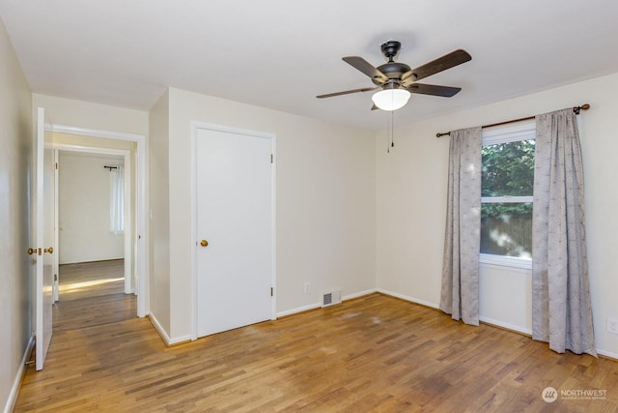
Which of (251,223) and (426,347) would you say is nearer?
(426,347)

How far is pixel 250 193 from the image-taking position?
337 centimetres

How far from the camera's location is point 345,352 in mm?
2732

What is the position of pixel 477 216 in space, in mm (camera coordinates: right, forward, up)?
(1823, 3354, -104)

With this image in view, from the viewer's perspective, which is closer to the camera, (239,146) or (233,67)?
(233,67)

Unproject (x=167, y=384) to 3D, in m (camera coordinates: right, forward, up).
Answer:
(-1.03, 2.25, -1.29)

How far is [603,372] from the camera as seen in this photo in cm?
238

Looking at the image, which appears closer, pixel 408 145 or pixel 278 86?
pixel 278 86

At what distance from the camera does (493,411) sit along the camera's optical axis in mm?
1954

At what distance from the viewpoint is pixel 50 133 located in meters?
2.83

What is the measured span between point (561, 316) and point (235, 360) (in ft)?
9.34

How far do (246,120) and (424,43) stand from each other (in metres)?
1.93

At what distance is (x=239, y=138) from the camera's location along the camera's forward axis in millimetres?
3295

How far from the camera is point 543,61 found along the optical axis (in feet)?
7.74

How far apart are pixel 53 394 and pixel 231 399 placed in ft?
4.08

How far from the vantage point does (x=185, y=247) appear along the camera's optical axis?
2973 mm

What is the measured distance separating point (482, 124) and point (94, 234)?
26.3 ft

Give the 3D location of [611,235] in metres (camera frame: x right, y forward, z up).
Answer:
(2.55, 2.61, -0.24)

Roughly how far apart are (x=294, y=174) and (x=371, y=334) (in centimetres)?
195

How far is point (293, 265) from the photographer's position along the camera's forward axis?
12.2ft

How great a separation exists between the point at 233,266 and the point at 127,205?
8.16 feet

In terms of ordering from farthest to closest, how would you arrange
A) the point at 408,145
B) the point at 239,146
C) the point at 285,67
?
the point at 408,145 → the point at 239,146 → the point at 285,67

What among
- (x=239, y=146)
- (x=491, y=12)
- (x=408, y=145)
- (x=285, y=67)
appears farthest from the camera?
(x=408, y=145)
